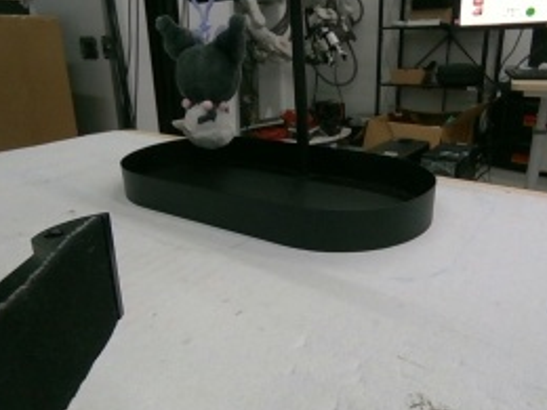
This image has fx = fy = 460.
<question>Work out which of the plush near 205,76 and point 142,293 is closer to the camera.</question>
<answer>point 142,293</answer>
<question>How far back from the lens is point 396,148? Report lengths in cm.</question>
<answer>I'd estimate 180.5 centimeters.</answer>
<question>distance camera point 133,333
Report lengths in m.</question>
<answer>Point 133,333 sits about 0.229 meters away.</answer>
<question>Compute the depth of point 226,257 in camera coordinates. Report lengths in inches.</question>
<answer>I'd estimate 12.0 inches.</answer>
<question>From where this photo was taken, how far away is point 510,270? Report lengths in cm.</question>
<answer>Its depth is about 27.2 centimeters.</answer>
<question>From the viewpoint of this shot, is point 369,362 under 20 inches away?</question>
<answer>yep</answer>
